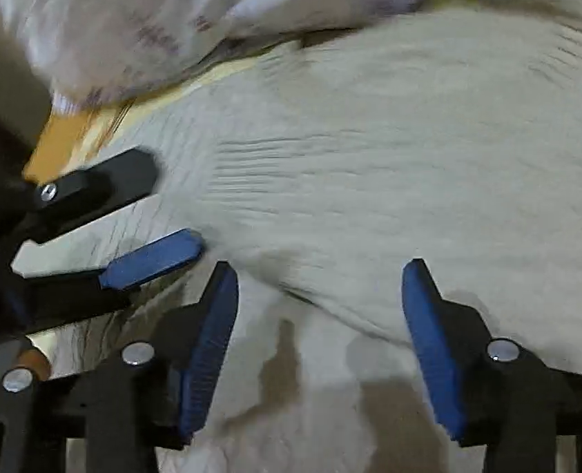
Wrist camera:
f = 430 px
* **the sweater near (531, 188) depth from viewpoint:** 13.6 centimetres
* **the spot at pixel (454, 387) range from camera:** 7.6 centimetres
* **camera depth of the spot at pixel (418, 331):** 10.3 centimetres
